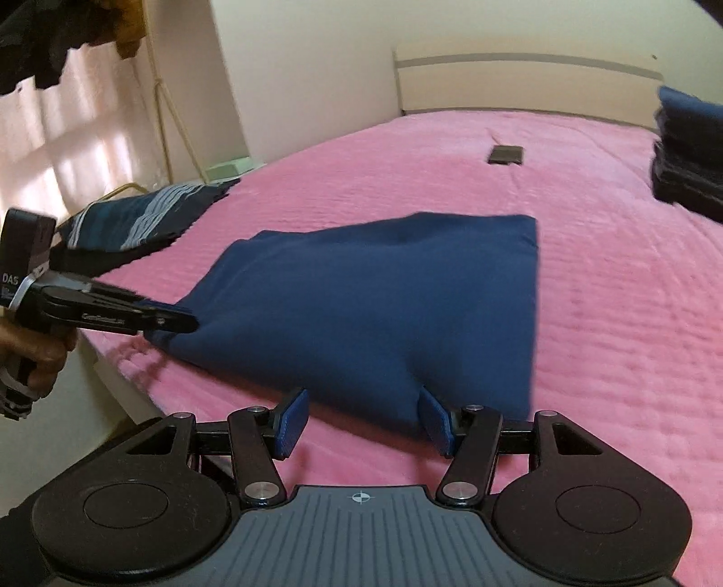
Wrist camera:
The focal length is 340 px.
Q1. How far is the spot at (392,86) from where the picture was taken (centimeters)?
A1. 164.8 centimetres.

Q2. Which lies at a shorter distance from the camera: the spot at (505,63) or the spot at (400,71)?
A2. The spot at (505,63).

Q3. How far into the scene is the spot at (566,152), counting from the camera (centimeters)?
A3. 63.8 centimetres.

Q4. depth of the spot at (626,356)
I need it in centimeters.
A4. 18.7 centimetres.

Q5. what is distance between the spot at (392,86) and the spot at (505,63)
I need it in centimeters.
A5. 66.9 centimetres.

